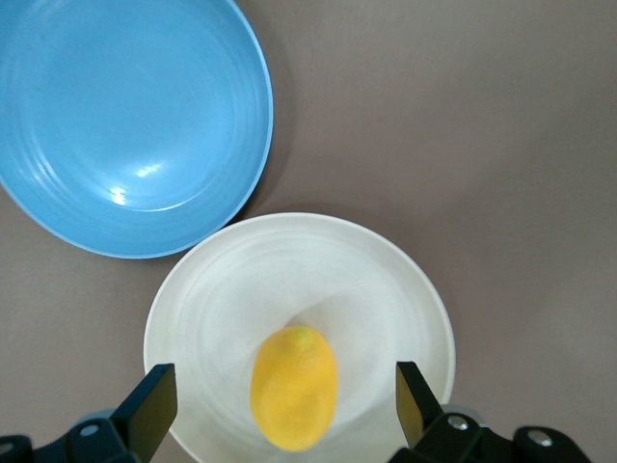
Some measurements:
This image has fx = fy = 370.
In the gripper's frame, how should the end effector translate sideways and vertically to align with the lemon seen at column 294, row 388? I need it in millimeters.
1 mm right, 45 mm down.
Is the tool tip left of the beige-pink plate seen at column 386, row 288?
Yes.
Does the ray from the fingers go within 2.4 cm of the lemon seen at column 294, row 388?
No.
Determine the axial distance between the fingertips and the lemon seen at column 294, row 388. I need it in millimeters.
63 mm.
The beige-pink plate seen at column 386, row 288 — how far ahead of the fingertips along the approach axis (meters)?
0.102 m.
